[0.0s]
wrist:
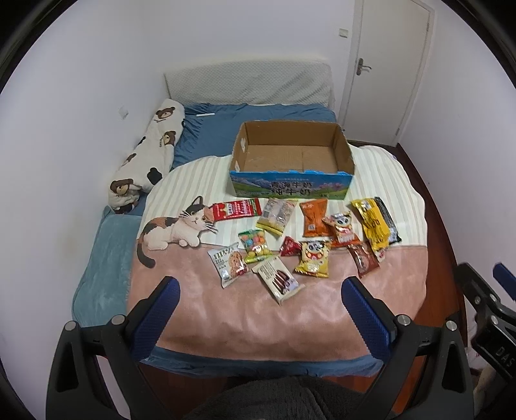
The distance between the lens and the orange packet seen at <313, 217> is 572 mm.
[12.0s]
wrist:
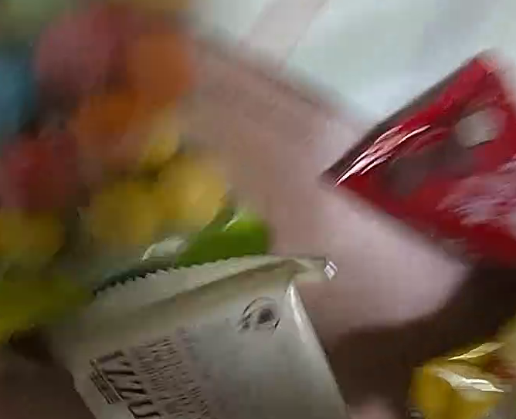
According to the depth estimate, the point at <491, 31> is 92 mm from the camera.
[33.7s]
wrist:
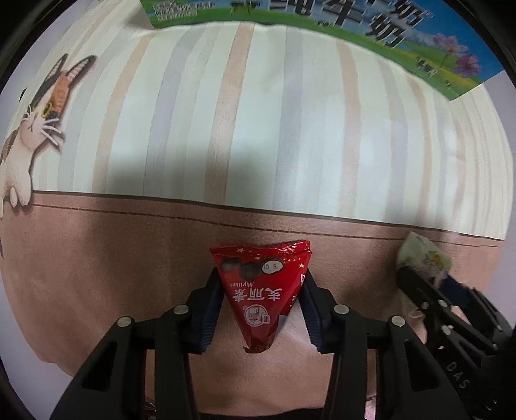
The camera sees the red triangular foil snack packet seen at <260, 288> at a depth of 94 mm.
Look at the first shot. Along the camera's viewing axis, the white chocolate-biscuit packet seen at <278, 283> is 493 mm out.
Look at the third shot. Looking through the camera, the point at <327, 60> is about 93 mm away.
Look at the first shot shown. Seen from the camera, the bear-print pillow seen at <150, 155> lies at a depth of 1048 mm.
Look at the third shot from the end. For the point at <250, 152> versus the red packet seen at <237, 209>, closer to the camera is the red packet seen at <237, 209>.
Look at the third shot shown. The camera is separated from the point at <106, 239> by 102 mm.
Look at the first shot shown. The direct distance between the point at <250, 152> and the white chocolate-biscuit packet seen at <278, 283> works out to 475 mm.
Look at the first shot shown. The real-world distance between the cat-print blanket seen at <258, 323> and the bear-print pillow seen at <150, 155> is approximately 1109 mm.
